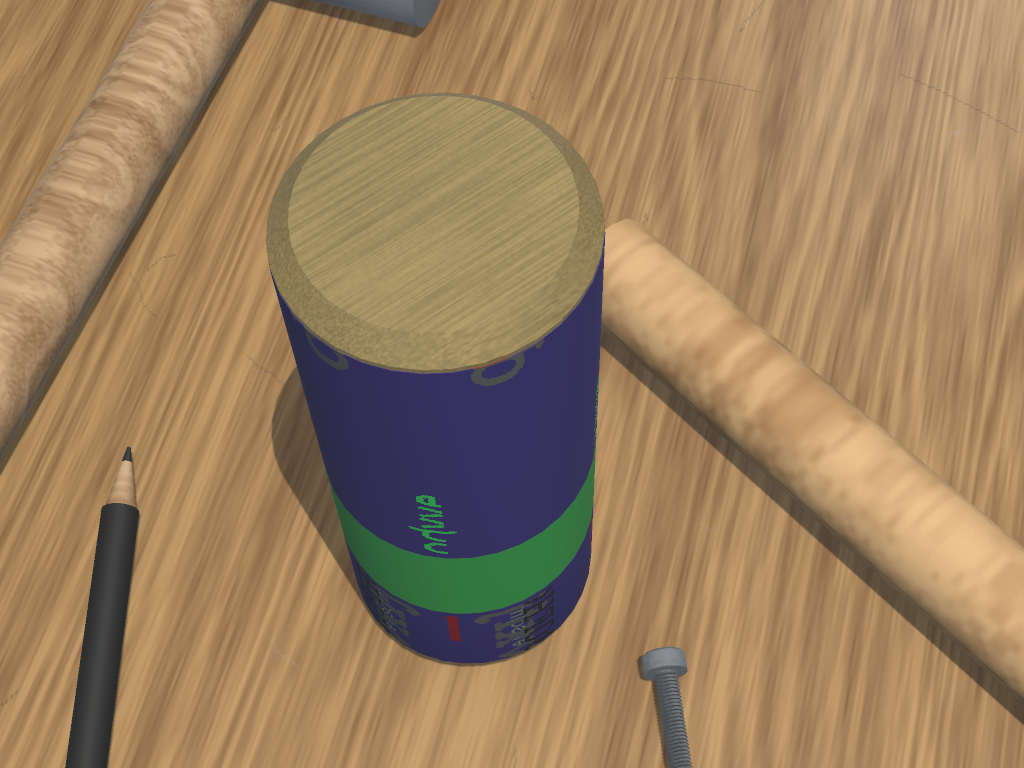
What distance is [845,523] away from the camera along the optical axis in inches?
13.60

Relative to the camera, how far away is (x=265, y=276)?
0.402 meters

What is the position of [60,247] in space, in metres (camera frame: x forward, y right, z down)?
(0.379, -0.107, -0.032)

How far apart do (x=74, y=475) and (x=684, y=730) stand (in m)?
0.154

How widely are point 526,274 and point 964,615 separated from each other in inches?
5.72

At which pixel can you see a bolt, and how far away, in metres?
(669, 697), 0.338 metres

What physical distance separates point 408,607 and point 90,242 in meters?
0.128

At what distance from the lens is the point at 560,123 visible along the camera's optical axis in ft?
1.392

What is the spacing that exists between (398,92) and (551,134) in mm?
184

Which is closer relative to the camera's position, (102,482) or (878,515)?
(878,515)

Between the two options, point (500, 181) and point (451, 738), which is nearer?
point (500, 181)

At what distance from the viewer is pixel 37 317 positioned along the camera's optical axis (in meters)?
0.372

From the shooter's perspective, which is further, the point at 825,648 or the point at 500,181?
the point at 825,648

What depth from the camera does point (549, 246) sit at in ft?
0.794

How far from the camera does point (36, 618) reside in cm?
35.8

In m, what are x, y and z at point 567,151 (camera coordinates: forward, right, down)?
(0.253, 0.009, -0.037)

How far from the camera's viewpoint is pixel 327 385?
254 millimetres

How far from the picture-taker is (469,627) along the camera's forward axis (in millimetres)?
326
